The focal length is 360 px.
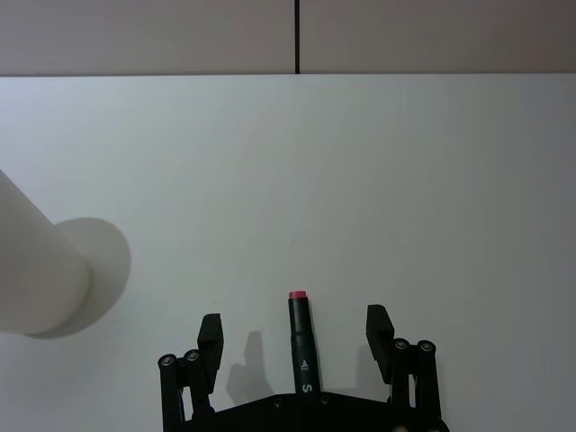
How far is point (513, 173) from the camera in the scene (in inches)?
12.05

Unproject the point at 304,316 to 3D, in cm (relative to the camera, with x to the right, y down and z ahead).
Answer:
(1.3, 6.7, 23.8)

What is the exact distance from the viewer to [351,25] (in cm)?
32.1

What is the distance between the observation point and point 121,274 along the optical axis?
10.58 inches

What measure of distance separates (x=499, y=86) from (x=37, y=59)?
47.2 cm

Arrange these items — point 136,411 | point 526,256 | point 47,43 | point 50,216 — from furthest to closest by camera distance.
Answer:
point 47,43 → point 50,216 → point 526,256 → point 136,411

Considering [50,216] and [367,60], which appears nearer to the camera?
[50,216]

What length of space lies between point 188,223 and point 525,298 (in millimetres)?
262

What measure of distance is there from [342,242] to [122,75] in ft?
0.965

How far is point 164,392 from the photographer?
0.420 ft

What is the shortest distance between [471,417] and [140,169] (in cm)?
31.5

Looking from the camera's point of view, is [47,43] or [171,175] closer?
[171,175]

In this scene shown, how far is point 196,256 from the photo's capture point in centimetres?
27.5

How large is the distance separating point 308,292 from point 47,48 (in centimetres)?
34.8

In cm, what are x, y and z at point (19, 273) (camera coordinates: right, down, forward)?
(-14.3, 3.0, 18.8)

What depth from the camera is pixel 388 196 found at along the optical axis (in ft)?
0.979

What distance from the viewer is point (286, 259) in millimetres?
273

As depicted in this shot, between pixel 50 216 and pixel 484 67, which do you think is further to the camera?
pixel 484 67

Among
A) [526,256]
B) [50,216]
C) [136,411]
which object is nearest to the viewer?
[136,411]

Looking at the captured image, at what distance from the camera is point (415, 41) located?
0.333 metres

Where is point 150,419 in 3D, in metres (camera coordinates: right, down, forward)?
(-0.085, 0.129, 0.223)

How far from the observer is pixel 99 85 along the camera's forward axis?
37.3 centimetres

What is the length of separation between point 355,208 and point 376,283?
65 mm
